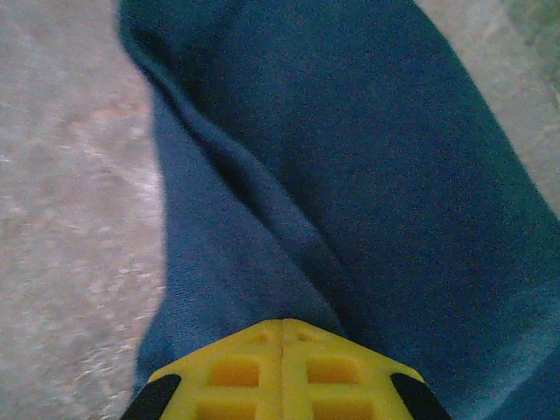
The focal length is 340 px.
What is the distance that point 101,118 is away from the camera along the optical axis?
0.347 feet

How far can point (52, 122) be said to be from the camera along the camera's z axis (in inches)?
4.36

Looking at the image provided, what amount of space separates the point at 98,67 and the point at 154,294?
7.6 centimetres

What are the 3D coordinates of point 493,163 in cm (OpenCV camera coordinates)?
(4.7, -1.0, 7.7)

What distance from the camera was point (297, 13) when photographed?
0.254ft

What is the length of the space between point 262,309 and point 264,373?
0.03 m

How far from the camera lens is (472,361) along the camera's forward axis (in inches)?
3.45

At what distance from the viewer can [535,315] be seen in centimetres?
8.1

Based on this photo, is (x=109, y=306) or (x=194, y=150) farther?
(x=109, y=306)

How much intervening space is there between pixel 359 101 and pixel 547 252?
2.19 inches

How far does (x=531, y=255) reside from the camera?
7.9 cm

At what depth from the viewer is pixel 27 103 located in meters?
0.11

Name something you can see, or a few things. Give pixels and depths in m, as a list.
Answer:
- navy cloth [367,175]: 0.084 m

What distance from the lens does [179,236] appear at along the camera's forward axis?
0.317 feet

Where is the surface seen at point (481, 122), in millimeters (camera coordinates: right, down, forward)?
(44, -19, 75)

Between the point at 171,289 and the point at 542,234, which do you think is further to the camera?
the point at 171,289

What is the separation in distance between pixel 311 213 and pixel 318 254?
0.01 meters
